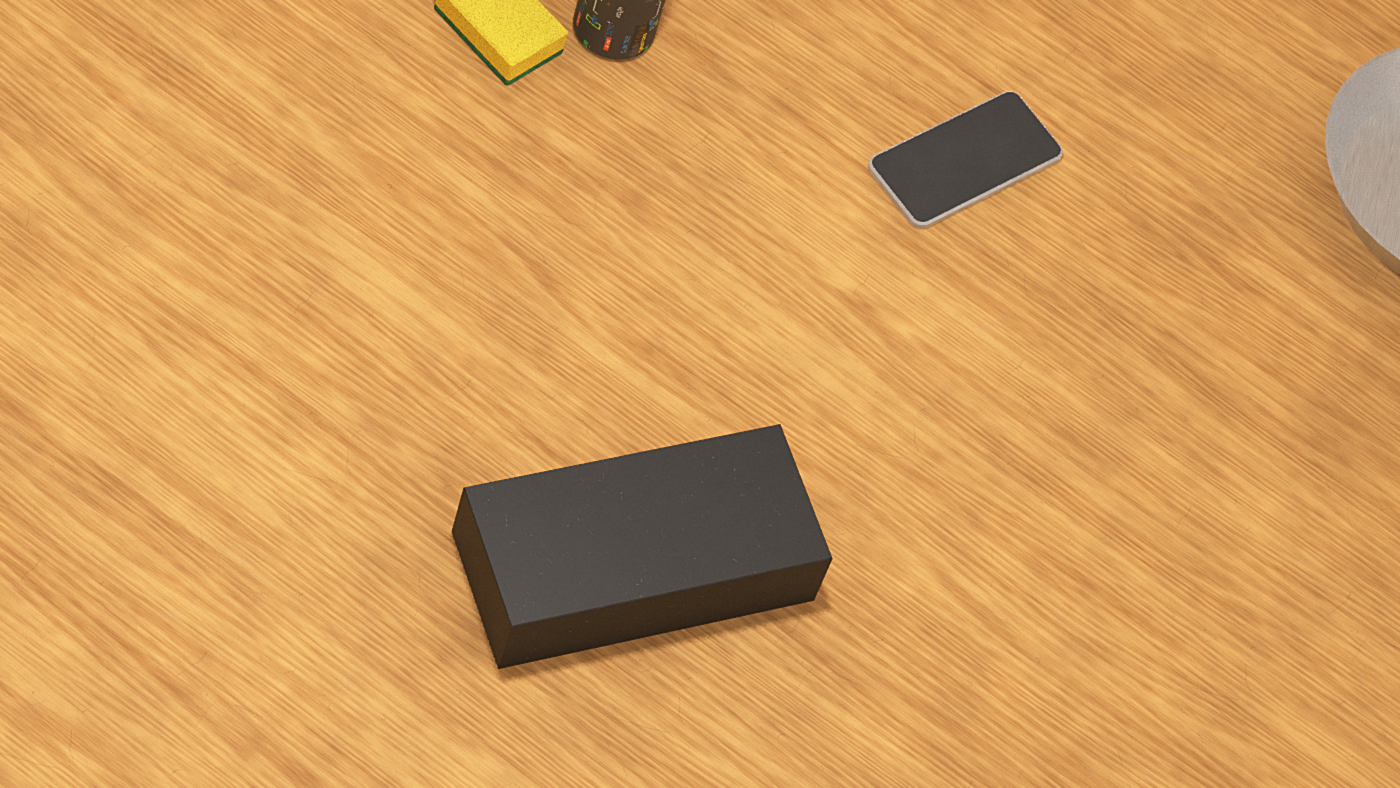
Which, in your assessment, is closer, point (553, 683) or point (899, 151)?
point (553, 683)

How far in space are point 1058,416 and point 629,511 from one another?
1.252ft

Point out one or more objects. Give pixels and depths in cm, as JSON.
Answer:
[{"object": "box", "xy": [639, 545], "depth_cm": 279.9}]

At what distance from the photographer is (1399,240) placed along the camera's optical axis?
3.15 metres

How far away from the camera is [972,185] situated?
121.70 inches

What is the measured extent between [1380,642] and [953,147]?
515mm

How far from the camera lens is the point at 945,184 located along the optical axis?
3.09 meters

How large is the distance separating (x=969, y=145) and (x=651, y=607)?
1.742ft

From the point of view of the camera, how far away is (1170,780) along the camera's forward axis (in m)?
2.86

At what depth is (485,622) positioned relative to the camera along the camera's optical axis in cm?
280.9

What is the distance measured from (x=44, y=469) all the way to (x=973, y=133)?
79.2 centimetres

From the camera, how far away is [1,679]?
8.940 feet

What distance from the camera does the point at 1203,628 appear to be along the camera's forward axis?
2.93 metres

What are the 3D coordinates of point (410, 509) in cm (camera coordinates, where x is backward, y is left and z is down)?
(-285.5, 21.0, 8.4)

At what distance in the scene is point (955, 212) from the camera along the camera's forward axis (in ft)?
10.11

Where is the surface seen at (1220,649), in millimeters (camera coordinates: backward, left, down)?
(-2922, -386, 189)

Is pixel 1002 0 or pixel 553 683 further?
pixel 1002 0

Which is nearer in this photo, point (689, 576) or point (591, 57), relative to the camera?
point (689, 576)
